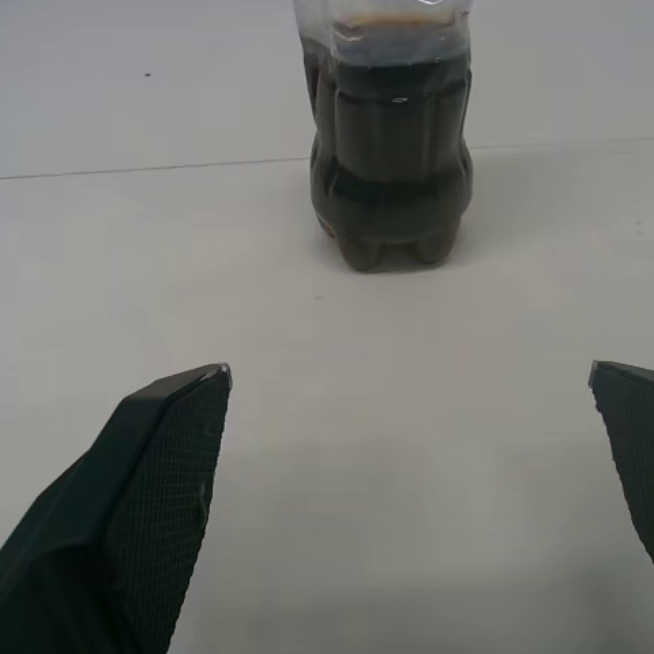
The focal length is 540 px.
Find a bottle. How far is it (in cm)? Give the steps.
Pixel: (390, 151)
Edge pixels: (315, 135), (463, 134)
Apparent size = sqrt((463 - 315)^2 + (135 - 134)^2) = 148 px
Actual size ≈ 5.1 cm
Distance = focal length * actual size / apparent size = 540 * 5.1 / 148 = 18.6 cm
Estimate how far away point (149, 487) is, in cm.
6.7
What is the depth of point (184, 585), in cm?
7.6
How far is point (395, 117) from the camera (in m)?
0.17
